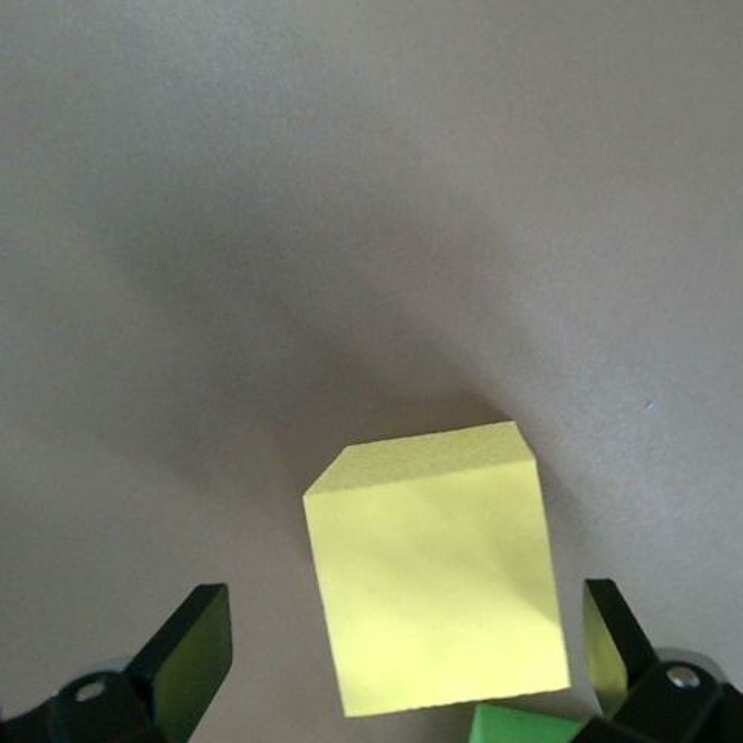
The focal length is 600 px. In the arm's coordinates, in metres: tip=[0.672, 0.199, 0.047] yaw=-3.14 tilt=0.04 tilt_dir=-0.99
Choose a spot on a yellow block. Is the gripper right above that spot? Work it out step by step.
Yellow block: at (427, 525)
Spot straight below the gripper: (407, 592)
Error right in the picture ≈ 0.006 m
Error up in the picture ≈ 0.022 m
Picture right, in the arm's axes = (cos(yaw), sin(yaw)) = (cos(-3.14), sin(-3.14)) = (-1.000, -0.002)
Picture up, in the arm's axes = (-sin(yaw), cos(yaw)) = (0.002, -1.000)
Move = error right × picture right + error up × picture up = 0.006 × (-1.000, -0.002) + 0.022 × (0.002, -1.000) = (-0.006, -0.022) m
Target = tip + move = (0.672, 0.199) + (-0.006, -0.022) = (0.666, 0.177) m
Distance to move = √((-0.006)² + (-0.022)²) = 0.023 m
Lined up (within 0.02 m)? 0.023 ≥ 0.02, so no
